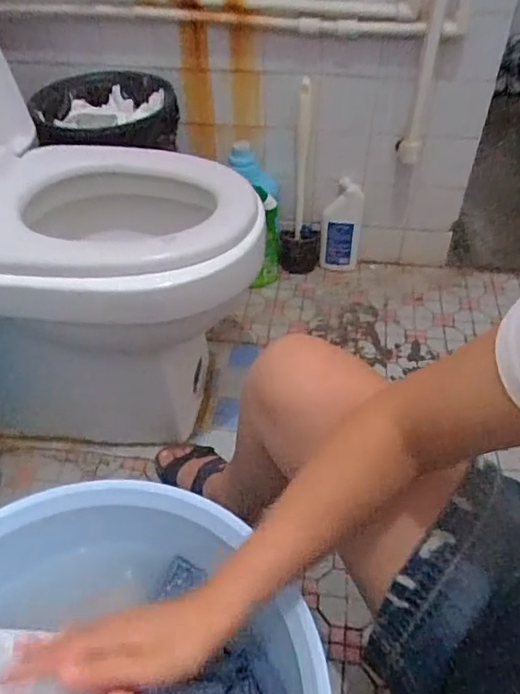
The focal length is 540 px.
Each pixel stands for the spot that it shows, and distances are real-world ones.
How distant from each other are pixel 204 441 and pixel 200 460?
0.097 metres

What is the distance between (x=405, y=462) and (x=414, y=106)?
923mm

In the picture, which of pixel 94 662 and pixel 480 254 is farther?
pixel 480 254

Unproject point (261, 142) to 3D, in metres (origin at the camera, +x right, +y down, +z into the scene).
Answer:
(0.004, -0.435, 1.143)

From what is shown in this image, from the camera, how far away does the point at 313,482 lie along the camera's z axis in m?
0.402

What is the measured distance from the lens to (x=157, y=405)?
967mm

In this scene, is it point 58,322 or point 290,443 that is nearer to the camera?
point 290,443

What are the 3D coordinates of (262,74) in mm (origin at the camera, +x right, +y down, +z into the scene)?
(5, -542, 1069)

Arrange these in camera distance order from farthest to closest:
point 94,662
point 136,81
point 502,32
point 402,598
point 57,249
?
1. point 136,81
2. point 502,32
3. point 57,249
4. point 402,598
5. point 94,662

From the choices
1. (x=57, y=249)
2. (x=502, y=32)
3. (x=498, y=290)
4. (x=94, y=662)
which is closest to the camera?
(x=94, y=662)

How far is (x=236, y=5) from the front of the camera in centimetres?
96.9

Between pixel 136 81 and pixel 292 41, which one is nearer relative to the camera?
pixel 292 41

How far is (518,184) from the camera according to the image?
64.95 inches

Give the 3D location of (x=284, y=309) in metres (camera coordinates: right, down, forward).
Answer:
(0.057, -0.086, 1.229)

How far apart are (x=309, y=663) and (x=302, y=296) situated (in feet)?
2.976

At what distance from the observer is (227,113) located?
119.7cm

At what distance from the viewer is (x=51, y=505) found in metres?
0.532

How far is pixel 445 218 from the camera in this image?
4.177 ft

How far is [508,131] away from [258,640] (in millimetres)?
2570

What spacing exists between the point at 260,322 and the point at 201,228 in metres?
0.516

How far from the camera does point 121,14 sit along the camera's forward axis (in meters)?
1.012

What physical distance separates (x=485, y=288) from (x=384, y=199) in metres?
0.329

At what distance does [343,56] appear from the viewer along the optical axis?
102.9cm
